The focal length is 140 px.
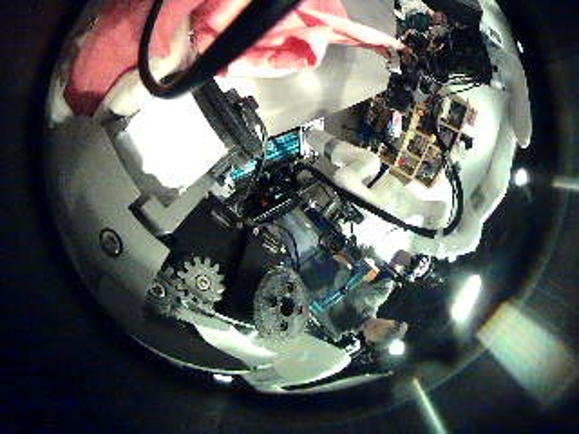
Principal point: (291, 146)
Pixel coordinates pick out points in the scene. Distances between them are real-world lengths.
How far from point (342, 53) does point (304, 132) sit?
0.35 meters

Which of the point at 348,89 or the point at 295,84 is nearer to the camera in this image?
the point at 295,84

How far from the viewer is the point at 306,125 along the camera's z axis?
0.58m

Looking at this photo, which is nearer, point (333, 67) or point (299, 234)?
point (333, 67)

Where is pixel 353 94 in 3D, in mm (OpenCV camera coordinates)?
(268, -223, 540)

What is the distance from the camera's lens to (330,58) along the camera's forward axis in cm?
39.0

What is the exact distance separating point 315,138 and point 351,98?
0.24 m

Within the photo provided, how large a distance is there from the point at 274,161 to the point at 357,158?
32.5 centimetres

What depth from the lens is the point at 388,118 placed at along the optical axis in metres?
1.47

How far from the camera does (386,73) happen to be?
25.10 inches

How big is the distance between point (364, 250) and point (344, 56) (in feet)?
2.90

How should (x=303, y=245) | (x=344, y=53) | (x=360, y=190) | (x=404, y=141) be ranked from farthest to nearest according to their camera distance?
(x=404, y=141) → (x=303, y=245) → (x=344, y=53) → (x=360, y=190)

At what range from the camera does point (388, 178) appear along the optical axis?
37.4 cm

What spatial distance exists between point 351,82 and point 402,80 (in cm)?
30.6

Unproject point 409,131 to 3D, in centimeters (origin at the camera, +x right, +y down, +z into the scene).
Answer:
(182.4, -23.7, 168.1)

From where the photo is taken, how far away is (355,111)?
200.0 centimetres

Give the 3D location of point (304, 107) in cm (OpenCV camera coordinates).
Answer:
(4.2, -12.4, 42.6)

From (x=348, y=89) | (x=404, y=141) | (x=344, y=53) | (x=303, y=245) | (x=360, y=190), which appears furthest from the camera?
(x=404, y=141)

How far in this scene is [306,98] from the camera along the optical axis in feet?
1.35

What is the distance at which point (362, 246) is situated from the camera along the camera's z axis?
21.80 inches

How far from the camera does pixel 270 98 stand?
34.8 cm

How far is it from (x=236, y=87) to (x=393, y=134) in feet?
6.13

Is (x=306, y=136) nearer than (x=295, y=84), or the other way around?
(x=295, y=84)
